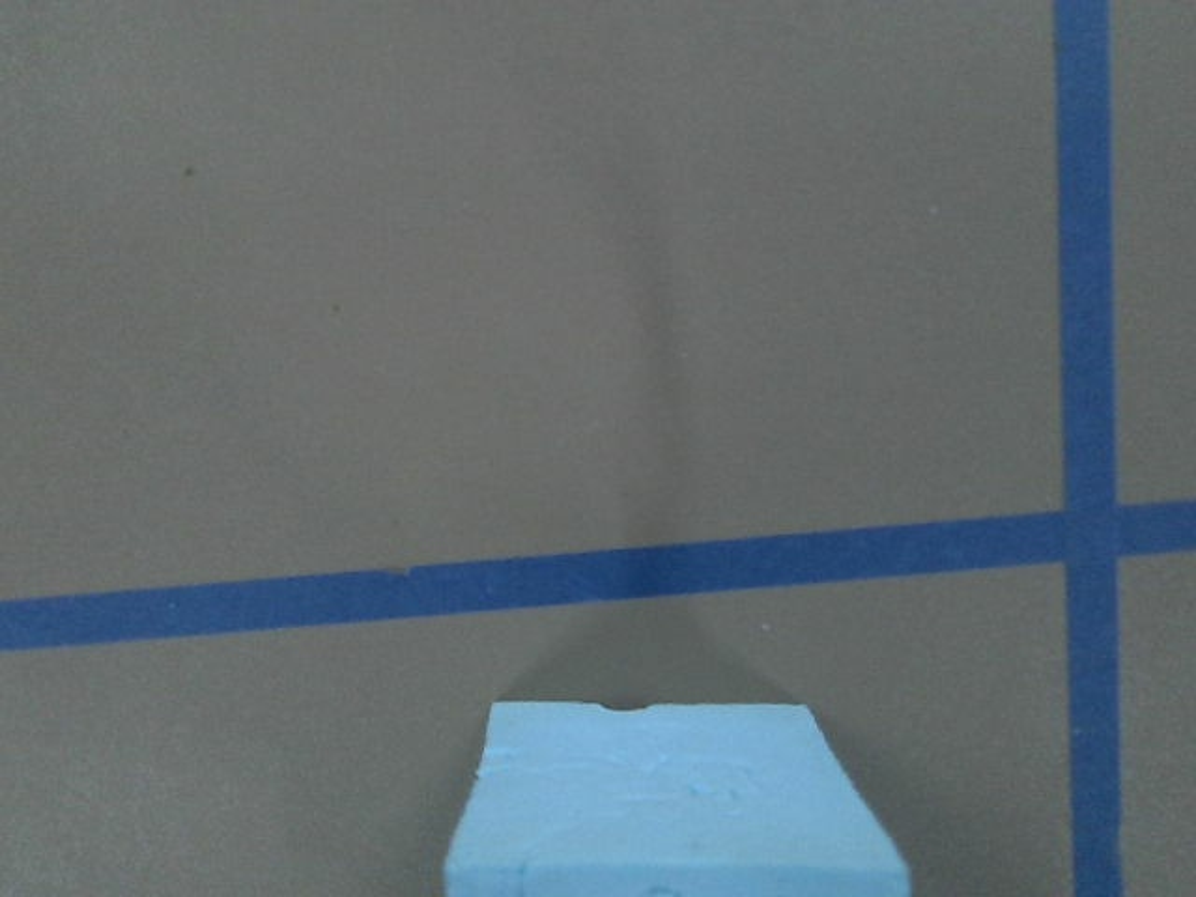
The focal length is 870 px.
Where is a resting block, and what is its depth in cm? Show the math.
Position in the image: (666, 798)
Edge pixels: (469, 799), (860, 799)
Size in pixels = 860 - 469 = 391 px
Real size ≈ 5.8 cm
Distance = focal length × real size / size in pixels = 870 × 5.8 / 391 = 12.9 cm
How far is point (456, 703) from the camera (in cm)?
17.0
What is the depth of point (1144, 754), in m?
0.171
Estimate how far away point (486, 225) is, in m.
0.161
